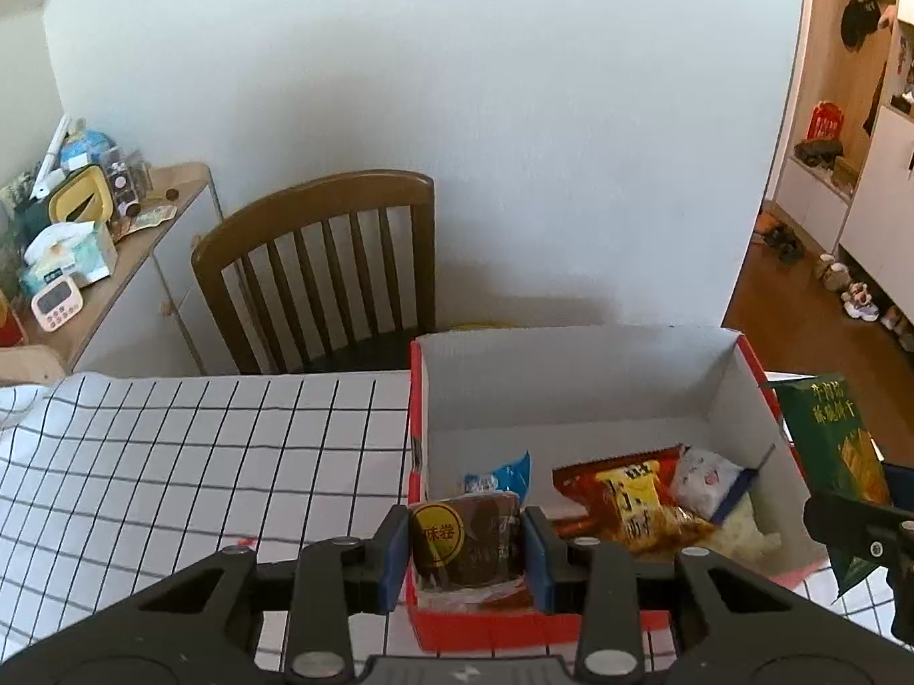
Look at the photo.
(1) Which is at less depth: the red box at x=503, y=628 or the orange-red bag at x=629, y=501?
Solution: red box
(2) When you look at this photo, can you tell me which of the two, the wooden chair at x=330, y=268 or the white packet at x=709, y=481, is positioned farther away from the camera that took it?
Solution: wooden chair
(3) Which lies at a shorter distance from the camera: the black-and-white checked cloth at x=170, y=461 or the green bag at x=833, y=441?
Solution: green bag
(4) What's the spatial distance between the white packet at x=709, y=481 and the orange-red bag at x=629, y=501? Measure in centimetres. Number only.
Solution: 8.6
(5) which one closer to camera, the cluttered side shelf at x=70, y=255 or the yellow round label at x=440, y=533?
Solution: yellow round label
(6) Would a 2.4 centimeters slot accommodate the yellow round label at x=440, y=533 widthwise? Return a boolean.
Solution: True
